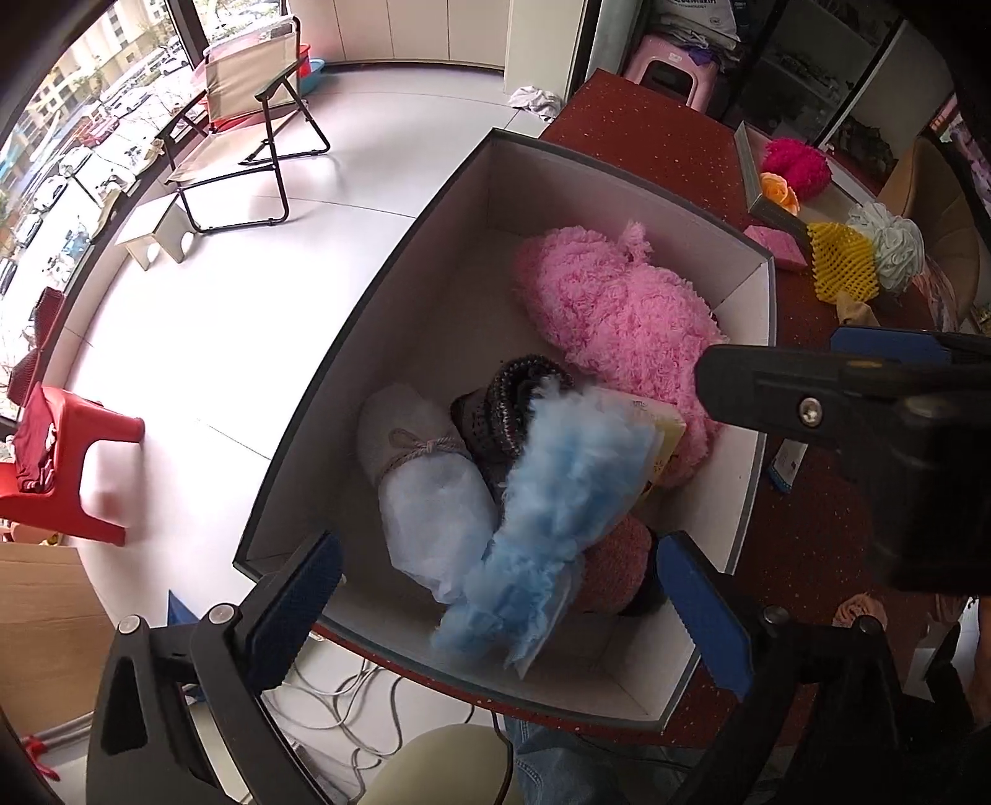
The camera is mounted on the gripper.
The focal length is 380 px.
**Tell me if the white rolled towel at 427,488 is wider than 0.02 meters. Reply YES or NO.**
YES.

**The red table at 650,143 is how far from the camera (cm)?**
~33.1 centimeters.

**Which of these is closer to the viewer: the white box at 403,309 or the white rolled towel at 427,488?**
The white rolled towel.

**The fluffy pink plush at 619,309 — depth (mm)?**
~195 millimeters.

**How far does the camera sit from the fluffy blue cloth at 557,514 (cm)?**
~13.3 centimeters.

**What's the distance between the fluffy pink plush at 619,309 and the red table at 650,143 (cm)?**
~31.7 centimeters.

